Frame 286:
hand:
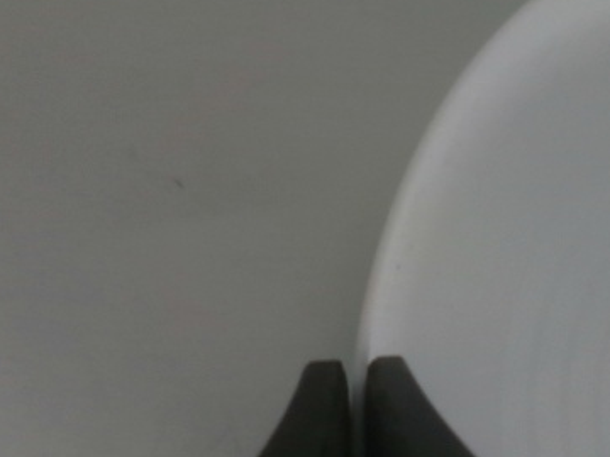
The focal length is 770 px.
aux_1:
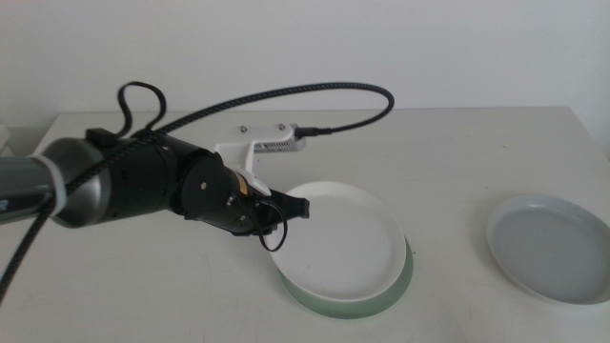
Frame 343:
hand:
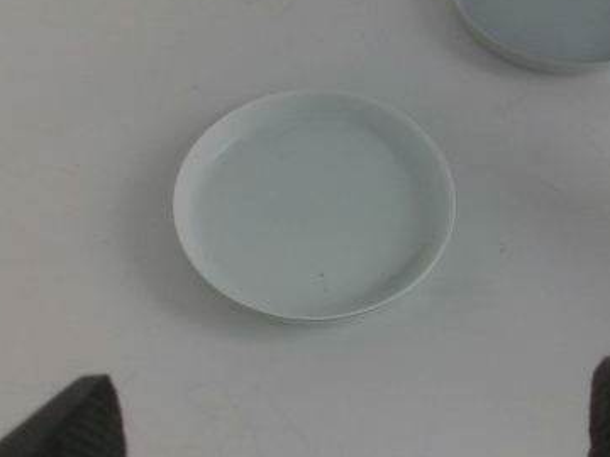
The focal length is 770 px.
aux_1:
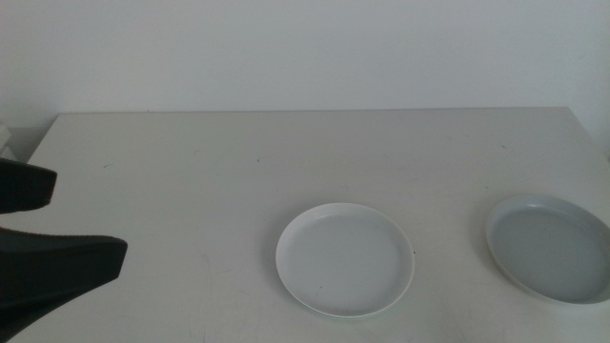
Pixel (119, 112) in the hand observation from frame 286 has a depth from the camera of 18.1 cm.
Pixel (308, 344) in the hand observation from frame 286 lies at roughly 18.0 cm from the camera.
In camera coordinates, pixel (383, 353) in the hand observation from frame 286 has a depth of 14.5 cm.
